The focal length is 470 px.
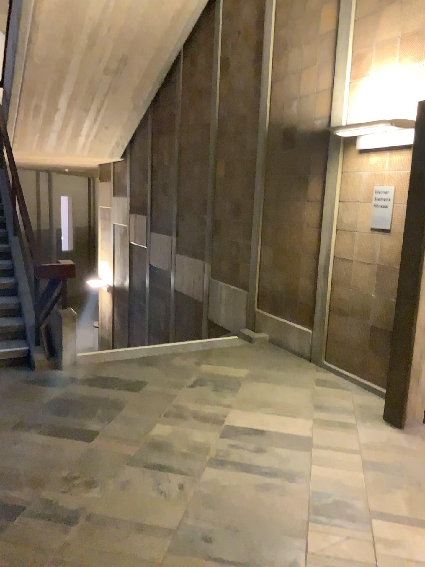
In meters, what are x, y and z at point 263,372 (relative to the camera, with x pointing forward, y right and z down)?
(4.29, 0.47, 0.86)

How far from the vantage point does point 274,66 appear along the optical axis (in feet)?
16.1

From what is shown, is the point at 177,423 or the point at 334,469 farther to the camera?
the point at 177,423

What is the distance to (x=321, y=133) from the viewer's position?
442 cm

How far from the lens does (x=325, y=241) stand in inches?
174

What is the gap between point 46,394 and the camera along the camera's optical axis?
11.9 ft

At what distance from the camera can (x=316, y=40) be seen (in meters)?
4.42

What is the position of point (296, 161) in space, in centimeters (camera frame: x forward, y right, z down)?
(477, 86, -117)

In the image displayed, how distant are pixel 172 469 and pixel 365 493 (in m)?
1.06

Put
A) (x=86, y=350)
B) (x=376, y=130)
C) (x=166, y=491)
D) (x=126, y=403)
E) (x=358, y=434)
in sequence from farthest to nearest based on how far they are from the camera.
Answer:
(x=86, y=350)
(x=376, y=130)
(x=126, y=403)
(x=358, y=434)
(x=166, y=491)

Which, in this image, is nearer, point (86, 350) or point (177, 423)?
point (177, 423)

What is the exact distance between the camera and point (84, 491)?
2.46 metres

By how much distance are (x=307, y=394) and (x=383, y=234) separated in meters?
1.43

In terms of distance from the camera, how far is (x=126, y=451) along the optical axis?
9.36 feet

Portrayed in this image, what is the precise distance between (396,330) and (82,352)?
9.63 feet

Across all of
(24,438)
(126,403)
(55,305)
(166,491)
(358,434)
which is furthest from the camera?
(55,305)

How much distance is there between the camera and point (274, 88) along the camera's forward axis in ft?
16.1

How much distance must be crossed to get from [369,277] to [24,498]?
3010 millimetres

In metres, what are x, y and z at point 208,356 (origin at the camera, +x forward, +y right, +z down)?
(4.64, -0.03, 0.78)

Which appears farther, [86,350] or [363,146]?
[86,350]

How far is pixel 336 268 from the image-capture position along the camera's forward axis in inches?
171

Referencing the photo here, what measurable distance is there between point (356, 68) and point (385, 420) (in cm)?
286

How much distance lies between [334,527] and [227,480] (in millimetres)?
610
